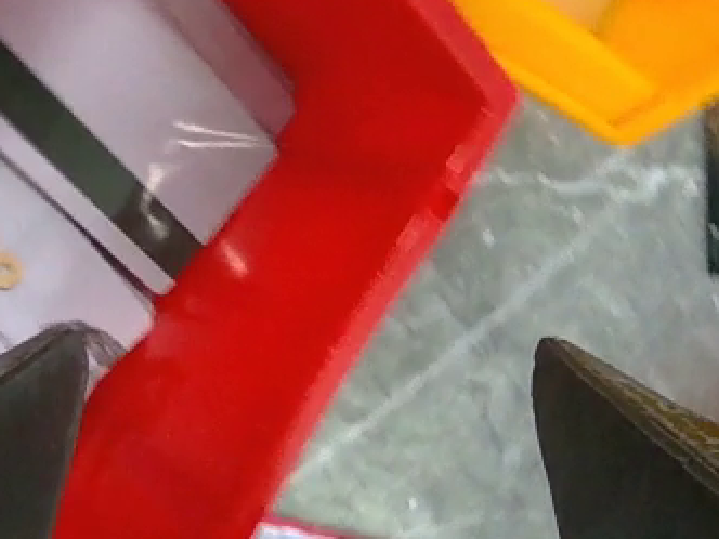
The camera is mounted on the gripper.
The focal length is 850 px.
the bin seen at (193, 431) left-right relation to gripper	left
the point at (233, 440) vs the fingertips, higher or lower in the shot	lower
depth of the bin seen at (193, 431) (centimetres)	20.1
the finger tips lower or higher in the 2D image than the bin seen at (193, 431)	higher
